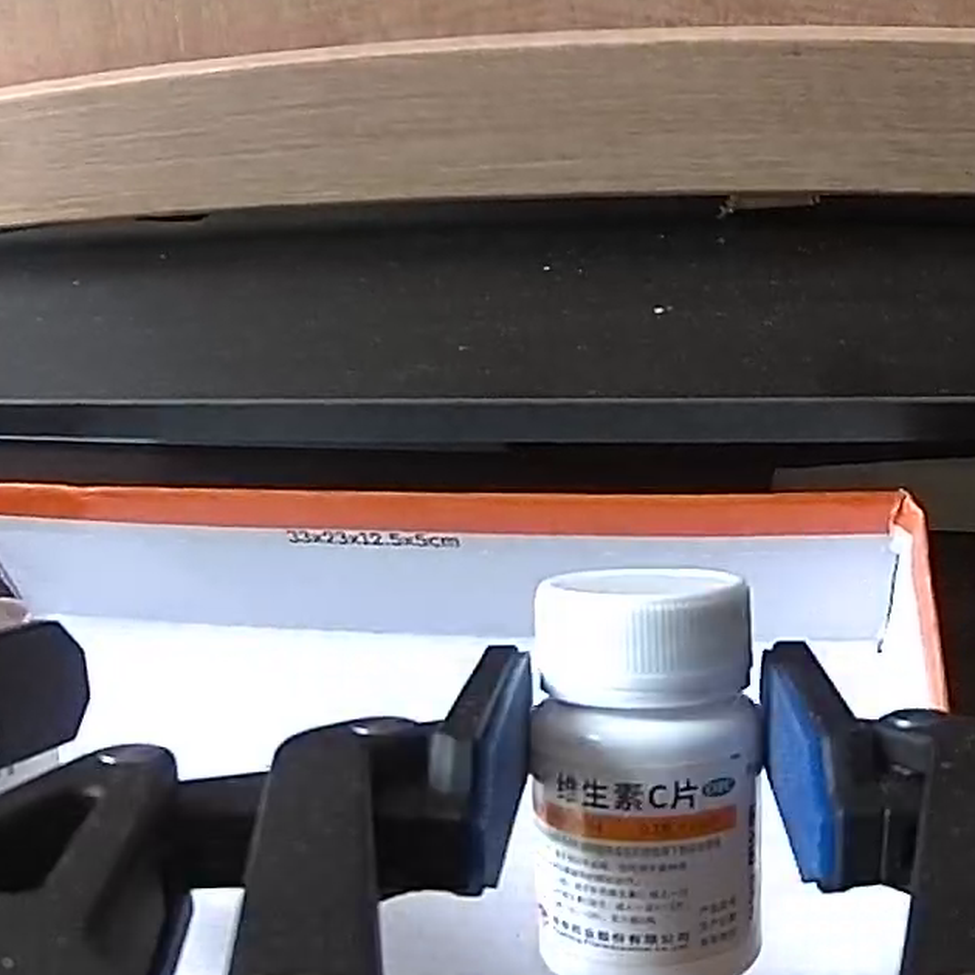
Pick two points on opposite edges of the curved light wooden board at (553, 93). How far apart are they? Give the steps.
Real size: about 3.6 cm
Opposite edges: (552, 34), (556, 195)
Size in pixels = sqrt((556 - 552)^2 + (195 - 34)^2) = 161 px
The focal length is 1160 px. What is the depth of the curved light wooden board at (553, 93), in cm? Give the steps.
Depth = focal length * real size / size in pixels = 1160 * 3.6 / 161 = 25.9 cm
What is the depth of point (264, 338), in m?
0.24
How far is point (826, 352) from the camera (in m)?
0.23
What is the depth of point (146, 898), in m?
0.07
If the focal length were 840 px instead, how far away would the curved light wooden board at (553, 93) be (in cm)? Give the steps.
Depth = focal length * real size / size in pixels = 840 * 3.6 / 161 = 18.8 cm
